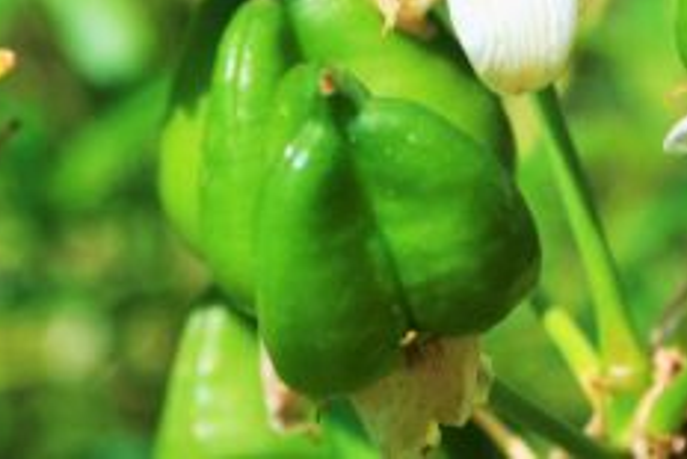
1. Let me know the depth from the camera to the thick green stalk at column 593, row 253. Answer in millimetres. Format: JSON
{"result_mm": 156}
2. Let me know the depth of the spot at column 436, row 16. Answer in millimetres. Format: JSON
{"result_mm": 160}
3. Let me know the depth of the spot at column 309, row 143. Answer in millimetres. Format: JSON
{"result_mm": 143}
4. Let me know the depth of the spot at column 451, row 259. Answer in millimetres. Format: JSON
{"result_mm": 145}
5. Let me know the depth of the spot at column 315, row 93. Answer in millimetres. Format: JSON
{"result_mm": 144}
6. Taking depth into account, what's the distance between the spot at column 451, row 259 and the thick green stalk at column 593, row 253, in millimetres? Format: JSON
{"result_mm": 13}
